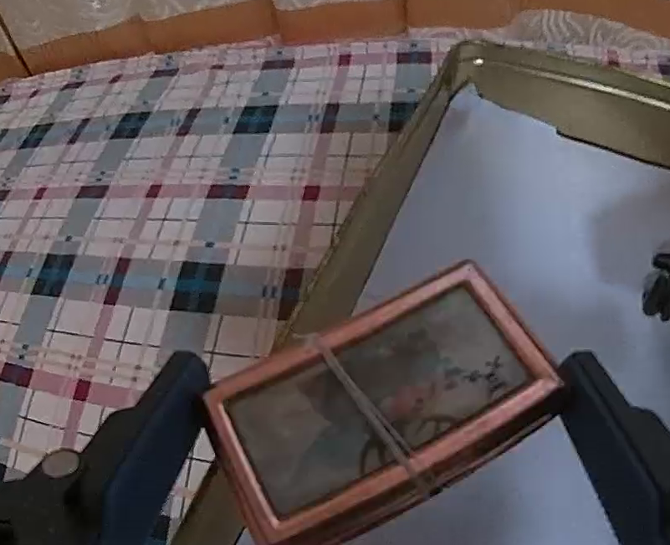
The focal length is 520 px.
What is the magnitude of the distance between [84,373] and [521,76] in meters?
0.236

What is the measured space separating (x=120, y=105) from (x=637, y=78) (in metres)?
0.300

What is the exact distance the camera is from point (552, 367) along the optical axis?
102 millimetres

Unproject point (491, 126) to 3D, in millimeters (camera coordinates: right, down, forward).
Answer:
(72, -67, 222)

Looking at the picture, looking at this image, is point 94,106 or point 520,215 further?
point 94,106

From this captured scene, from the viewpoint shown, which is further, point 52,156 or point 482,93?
point 52,156

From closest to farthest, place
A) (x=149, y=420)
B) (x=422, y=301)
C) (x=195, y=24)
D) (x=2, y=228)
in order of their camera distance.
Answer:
(x=149, y=420) → (x=422, y=301) → (x=2, y=228) → (x=195, y=24)

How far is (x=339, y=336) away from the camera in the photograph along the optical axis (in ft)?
0.363

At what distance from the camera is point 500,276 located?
186 millimetres

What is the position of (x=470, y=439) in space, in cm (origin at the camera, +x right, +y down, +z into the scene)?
(2.6, 3.3, 9.5)

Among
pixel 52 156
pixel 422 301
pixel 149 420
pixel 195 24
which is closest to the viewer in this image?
pixel 149 420

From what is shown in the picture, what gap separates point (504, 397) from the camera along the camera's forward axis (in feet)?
0.325

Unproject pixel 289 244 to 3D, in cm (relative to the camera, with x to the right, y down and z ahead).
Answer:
(-2.0, -1.2, 22.0)

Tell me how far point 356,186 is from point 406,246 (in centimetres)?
5.2

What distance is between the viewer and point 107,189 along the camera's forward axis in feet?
0.843

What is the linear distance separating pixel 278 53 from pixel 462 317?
0.253 meters

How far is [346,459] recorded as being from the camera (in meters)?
0.096

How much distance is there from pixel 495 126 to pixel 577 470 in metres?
0.155

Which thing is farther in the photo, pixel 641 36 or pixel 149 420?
pixel 641 36

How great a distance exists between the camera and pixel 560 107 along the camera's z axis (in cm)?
21.6

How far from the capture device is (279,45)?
1.012 ft

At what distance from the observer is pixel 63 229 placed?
0.803 feet

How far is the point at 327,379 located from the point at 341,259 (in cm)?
6.5
